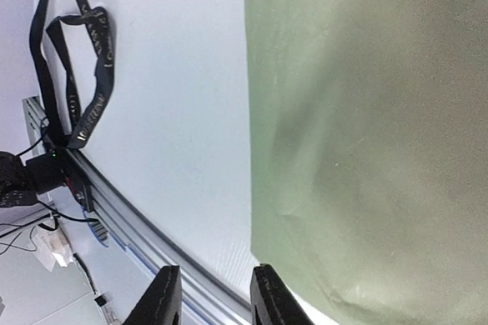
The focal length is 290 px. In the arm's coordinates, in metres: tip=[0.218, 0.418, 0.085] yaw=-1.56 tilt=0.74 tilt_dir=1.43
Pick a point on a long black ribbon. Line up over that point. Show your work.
Long black ribbon: pixel (93, 17)
Going straight down, the gripper lands at: (322, 181)
Gap right in the picture ≈ -0.227 m
Gap up in the picture ≈ 0.099 m
Picture right, in the arm's axes = (cos(yaw), sin(yaw)) = (cos(-1.56), sin(-1.56)) = (0.011, -1.000)
Picture up, in the arm's axes = (-sin(yaw), cos(yaw)) = (1.000, 0.011)
Move = gap right × picture right + gap up × picture up = -0.227 × (0.011, -1.000) + 0.099 × (1.000, 0.011) = (0.097, 0.228) m
Goal = tip + move = (0.218, 0.418) + (0.097, 0.228) = (0.315, 0.646) m
Length of the move = √(0.097² + 0.228²) = 0.248 m
Lined up before moving (within 0.02 m)? 0.248 ≥ 0.02, so no
